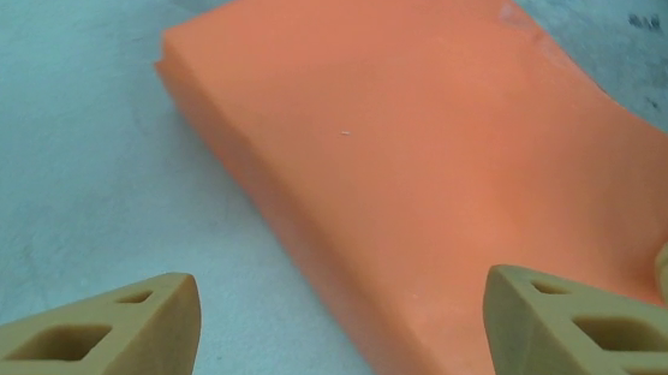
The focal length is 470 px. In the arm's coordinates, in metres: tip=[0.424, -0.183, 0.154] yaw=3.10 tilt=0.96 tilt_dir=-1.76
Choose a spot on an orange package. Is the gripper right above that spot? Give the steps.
Orange package: at (412, 134)
Going straight down, the gripper lands at: (274, 332)
Gap right in the image ≈ 0.042 m
Gap up in the image ≈ 0.068 m
Image right, in the arm's axes = (cos(yaw), sin(yaw)) = (cos(3.10), sin(3.10)) = (-0.999, 0.042)
Image up, in the arm's axes = (-sin(yaw), cos(yaw)) = (-0.042, -0.999)
Move = gap right × image right + gap up × image up = 0.042 × (-0.999, 0.042) + 0.068 × (-0.042, -0.999) = (-0.045, -0.066) m
Goal = tip + move = (0.424, -0.183) + (-0.045, -0.066) = (0.379, -0.249) m
Length of the move = √((-0.045)² + (-0.066)²) = 0.080 m
Lined up (within 0.02 m)? 0.080 ≥ 0.02, so no
